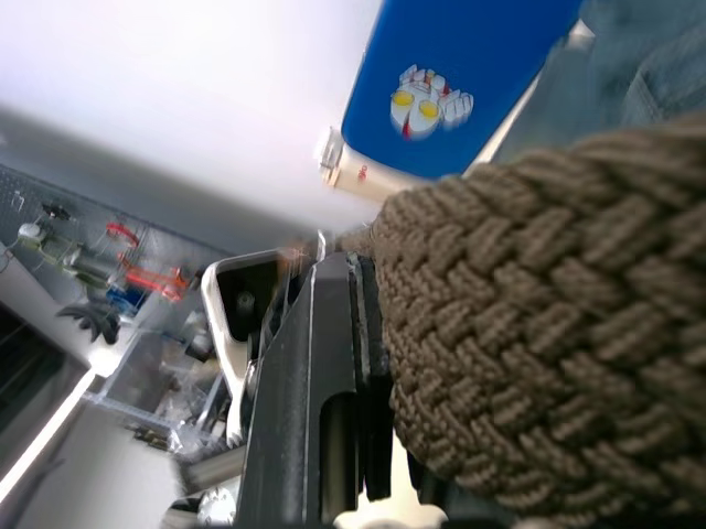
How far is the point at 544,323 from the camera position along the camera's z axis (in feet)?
0.166

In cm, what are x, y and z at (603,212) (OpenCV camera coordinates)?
(2.8, -0.5, 4.7)

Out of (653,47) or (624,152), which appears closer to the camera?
(624,152)

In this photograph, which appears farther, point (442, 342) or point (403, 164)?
point (403, 164)

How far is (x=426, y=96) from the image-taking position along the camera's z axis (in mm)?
594

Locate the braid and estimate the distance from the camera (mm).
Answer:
(528, 332), 52 mm

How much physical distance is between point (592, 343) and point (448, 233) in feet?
0.075

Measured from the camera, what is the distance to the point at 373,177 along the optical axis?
729 millimetres

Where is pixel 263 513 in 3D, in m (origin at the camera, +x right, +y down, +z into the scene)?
(-0.012, 0.036, 0.061)

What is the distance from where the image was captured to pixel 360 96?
2.024ft

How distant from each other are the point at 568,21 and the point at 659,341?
22.24 inches

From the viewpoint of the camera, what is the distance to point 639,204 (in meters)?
0.044

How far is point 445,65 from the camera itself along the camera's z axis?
55.4cm

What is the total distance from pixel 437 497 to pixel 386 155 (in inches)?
25.97

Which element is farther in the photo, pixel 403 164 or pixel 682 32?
pixel 403 164

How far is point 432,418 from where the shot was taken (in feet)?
0.201

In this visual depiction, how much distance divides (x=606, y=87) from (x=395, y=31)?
11.09 inches

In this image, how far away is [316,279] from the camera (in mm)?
73
